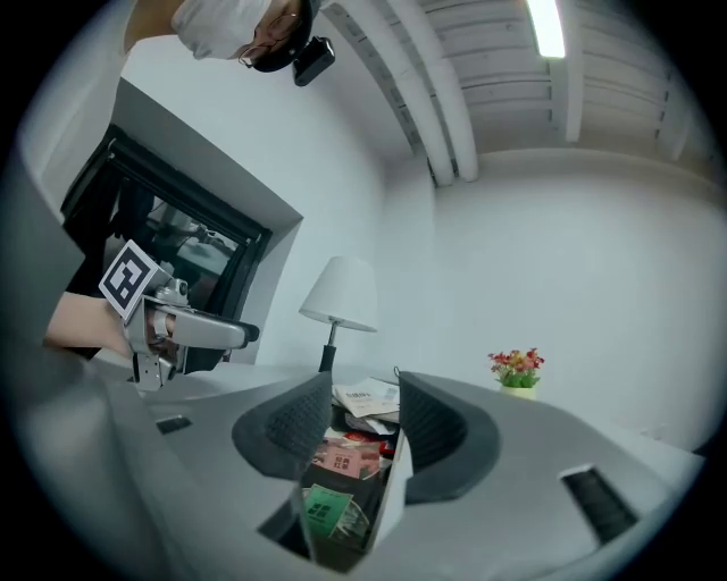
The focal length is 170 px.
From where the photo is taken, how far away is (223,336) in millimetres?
130

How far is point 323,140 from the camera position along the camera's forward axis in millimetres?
787

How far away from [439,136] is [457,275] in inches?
42.25

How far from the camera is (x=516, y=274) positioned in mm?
882

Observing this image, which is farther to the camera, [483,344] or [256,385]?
[483,344]

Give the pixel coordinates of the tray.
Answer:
(393,487)

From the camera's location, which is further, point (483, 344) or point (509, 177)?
point (509, 177)

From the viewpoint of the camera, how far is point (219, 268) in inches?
25.91

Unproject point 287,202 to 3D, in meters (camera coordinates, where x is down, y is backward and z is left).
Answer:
(-0.353, -0.630, 0.316)

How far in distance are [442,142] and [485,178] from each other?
507 millimetres

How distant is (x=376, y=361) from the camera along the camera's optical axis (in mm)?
962

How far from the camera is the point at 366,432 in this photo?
20.6cm

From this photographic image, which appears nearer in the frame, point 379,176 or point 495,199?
point 495,199

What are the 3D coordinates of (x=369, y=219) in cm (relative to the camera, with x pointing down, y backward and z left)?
(-49.0, -117.6, -3.6)

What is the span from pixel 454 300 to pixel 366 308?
0.881 m

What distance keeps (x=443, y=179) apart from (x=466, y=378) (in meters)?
1.608

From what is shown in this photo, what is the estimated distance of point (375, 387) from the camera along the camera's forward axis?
319mm

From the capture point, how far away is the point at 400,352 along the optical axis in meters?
0.918
